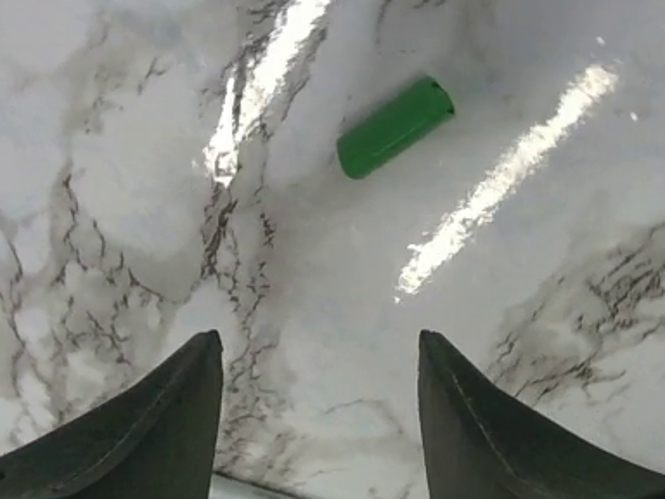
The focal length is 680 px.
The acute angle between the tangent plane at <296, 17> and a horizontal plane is 0 deg.
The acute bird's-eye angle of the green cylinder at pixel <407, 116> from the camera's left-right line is 41 deg.
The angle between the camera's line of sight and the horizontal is 52 deg.
